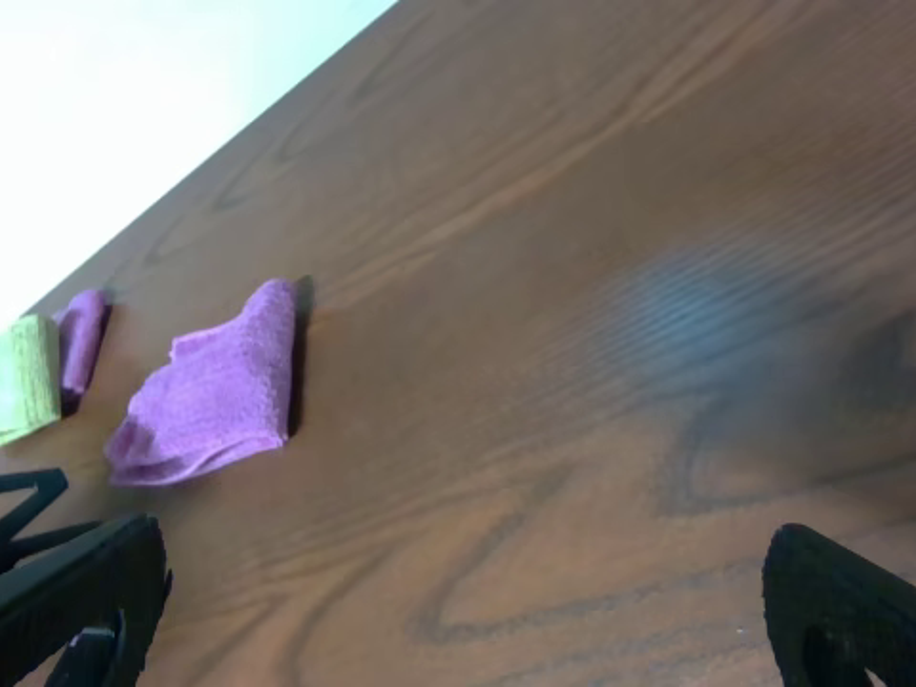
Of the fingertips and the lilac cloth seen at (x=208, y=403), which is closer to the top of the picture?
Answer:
the lilac cloth seen at (x=208, y=403)
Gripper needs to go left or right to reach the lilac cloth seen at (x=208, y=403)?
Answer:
left
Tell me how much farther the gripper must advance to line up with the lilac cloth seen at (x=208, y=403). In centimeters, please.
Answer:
about 30.0 cm
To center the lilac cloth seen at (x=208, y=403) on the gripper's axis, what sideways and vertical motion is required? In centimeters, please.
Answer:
17.7 cm to the left, then 14.8 cm down
